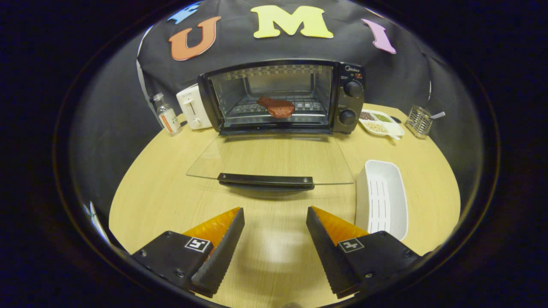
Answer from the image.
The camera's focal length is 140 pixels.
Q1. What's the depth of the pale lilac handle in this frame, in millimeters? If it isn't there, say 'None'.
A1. None

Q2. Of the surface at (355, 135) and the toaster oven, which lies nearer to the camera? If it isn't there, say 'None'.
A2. the toaster oven

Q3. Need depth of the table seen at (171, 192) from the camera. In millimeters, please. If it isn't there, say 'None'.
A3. 216 mm

